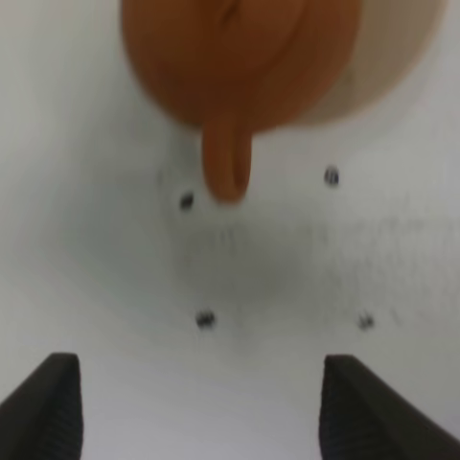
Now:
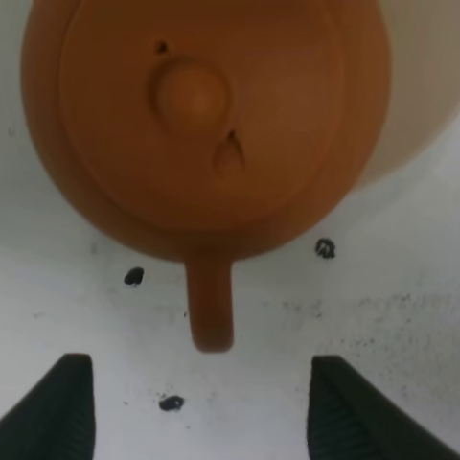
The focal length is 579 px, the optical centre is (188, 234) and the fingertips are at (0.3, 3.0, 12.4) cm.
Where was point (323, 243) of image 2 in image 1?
[330, 171]
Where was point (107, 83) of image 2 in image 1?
out of view
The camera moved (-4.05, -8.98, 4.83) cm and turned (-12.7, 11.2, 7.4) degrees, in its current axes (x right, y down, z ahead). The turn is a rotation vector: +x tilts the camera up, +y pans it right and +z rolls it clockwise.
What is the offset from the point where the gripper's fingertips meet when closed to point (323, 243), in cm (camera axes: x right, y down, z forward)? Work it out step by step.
Match in image 1: (330, 171)
Lens distortion: small
Corrected for the turn = (330, 171) rotated by (12.7, -11.2, -7.4) degrees = (200, 28)
Parallax in y = 28 - 243 = -215 px
Pixels from centre = 28 - 234 = -206 px
Depth = (focal length * move down - pixels from centre * move ahead) / parallax = (579 * (-8.98) - (-206) * 4.83) / (-215) = (-5199.42 - (-994.98)) / (-215) = -4204.44 / (-215) = 19.6 cm
Right of the camera = (x - centre x) * depth / focal length = (323 - 188) * 19.6 / 579 = 4.6 cm
Down from the camera = (y - centre y) * depth / focal length = (243 - 234) * 19.6 / 579 = 0.3 cm
From the fingertips = (right, down, depth) - fingertips = (4.6, 0.3, 19.6) - (0.3, 3.0, 12.4) = (4.3, -2.7, 7.2) cm
Between the fingers? no
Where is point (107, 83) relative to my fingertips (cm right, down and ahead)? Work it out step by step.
Match in image 1: out of view, so can't triangulate
Depth by eye: about 12.0 cm
Right of the camera = (x - centre x) * depth / focal length = (107 - 188) * 12.0 / 579 = -1.7 cm
Down from the camera = (y - centre y) * depth / focal length = (83 - 234) * 12.0 / 579 = -3.1 cm
From the fingertips = (right, down, depth) - fingertips = (-1.7, -3.1, 12.0) - (0.3, 3.0, 12.4) = (-2.0, -6.1, -0.4) cm
Between the fingers? no
